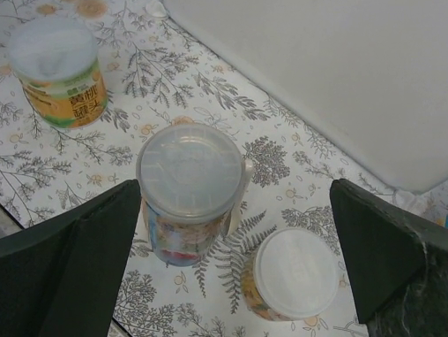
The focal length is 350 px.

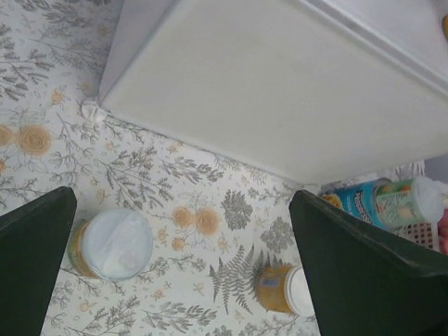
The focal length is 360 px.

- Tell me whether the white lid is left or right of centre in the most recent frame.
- left
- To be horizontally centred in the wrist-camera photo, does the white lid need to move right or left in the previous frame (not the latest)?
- left
